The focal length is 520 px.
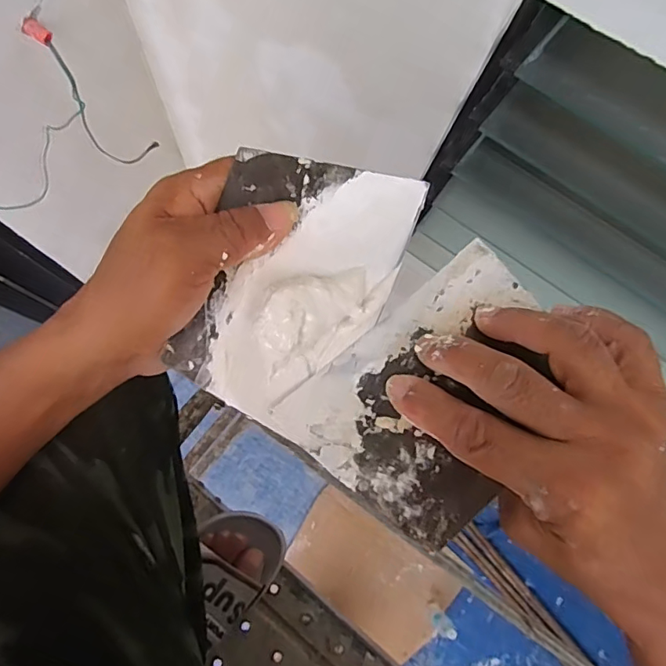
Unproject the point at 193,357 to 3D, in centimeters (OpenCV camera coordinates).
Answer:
(-6.9, 1.2, 25.1)

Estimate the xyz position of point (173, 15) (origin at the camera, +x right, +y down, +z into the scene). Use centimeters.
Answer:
(-24.6, -48.8, 74.3)

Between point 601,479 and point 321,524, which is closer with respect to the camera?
point 601,479

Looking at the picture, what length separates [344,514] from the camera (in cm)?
256.8

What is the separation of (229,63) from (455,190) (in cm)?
40.9

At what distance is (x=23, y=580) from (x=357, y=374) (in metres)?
0.255

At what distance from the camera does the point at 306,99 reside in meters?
0.728

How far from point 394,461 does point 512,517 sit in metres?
0.055

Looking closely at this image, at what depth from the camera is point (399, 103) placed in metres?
0.614

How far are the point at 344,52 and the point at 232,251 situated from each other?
0.497 m

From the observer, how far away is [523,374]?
0.729ft

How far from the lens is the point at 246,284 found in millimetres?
253

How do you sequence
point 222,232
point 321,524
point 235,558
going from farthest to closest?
point 321,524 → point 235,558 → point 222,232

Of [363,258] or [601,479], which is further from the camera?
[363,258]

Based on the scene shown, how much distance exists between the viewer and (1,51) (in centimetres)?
65.1

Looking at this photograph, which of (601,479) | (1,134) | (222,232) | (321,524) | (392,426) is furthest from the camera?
(321,524)

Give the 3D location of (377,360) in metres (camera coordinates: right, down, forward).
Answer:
(0.021, 0.013, 0.263)

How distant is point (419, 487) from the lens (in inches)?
9.40

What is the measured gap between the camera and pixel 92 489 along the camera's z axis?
315 mm

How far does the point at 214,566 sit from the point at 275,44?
0.668m

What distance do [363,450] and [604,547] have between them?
9.8cm

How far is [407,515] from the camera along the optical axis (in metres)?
0.234

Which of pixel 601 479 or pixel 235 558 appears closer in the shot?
pixel 601 479
